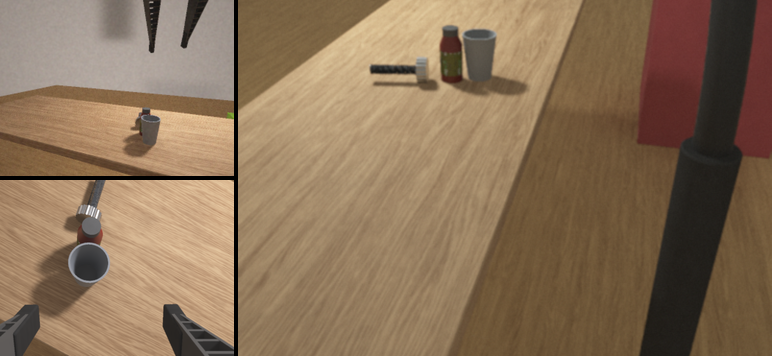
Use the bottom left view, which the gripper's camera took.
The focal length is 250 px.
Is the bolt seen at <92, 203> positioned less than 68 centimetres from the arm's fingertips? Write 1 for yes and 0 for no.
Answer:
1
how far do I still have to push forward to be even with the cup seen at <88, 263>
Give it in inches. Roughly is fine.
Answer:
It's 12 inches.
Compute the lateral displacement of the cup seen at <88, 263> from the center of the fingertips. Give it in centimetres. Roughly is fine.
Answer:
For the cup seen at <88, 263>: 4 centimetres to the left.
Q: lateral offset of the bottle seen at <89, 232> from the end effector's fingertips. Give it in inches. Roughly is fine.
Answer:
Should be 1 inch to the left.
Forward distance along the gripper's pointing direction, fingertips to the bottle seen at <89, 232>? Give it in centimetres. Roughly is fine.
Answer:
I'd say 24 centimetres.
